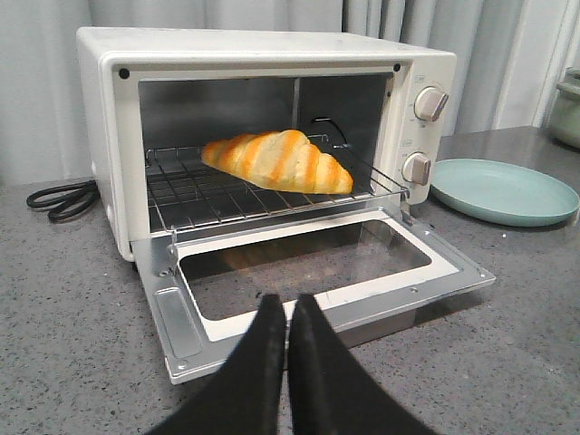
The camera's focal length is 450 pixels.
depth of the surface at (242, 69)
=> The camera is 371 millimetres from the surface at (242, 69).
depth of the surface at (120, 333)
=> The camera is 358 millimetres from the surface at (120, 333).
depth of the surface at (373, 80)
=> The camera is 502 millimetres from the surface at (373, 80).
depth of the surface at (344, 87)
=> The camera is 561 millimetres from the surface at (344, 87).
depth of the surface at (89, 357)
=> The camera is 336 millimetres from the surface at (89, 357).
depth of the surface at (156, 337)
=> The camera is 357 millimetres from the surface at (156, 337).
